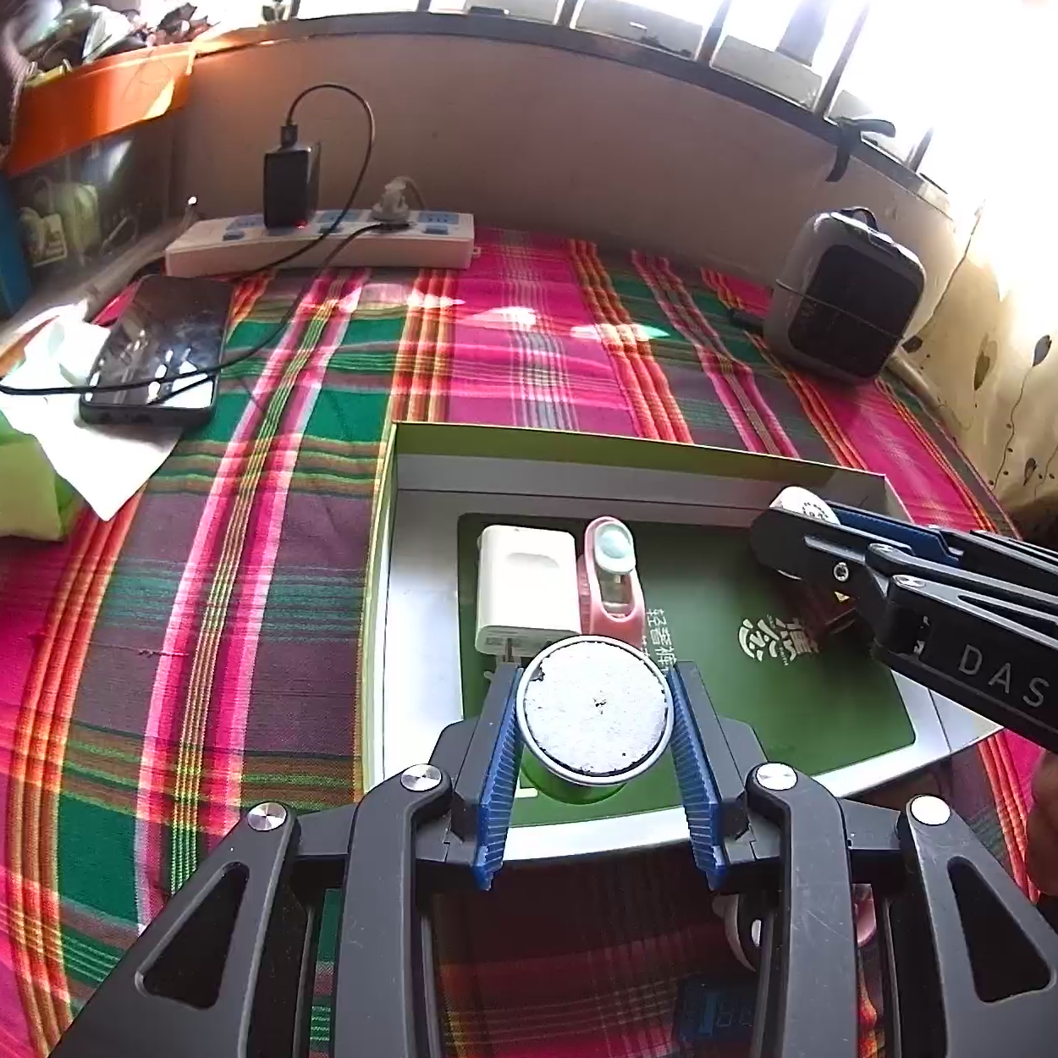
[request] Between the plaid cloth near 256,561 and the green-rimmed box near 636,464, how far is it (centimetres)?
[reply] 15.5 centimetres
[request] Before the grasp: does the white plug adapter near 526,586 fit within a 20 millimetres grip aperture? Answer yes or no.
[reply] No
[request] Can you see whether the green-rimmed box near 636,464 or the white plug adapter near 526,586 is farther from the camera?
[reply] The green-rimmed box
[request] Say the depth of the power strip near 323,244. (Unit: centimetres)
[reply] 30.0 centimetres
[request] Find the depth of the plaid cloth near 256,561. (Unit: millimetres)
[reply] 165 millimetres
